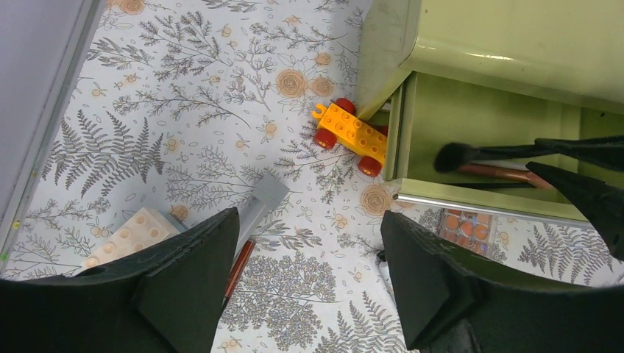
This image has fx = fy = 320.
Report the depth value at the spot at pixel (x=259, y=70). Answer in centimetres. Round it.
40 cm
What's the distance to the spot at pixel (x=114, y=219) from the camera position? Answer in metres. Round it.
0.35 m
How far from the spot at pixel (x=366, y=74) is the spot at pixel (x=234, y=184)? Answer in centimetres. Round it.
20 cm
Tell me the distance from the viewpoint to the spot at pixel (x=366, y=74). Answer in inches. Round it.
14 in
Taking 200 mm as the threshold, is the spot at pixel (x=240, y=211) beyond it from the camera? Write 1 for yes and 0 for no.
1
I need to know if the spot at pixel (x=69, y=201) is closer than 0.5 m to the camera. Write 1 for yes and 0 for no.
1
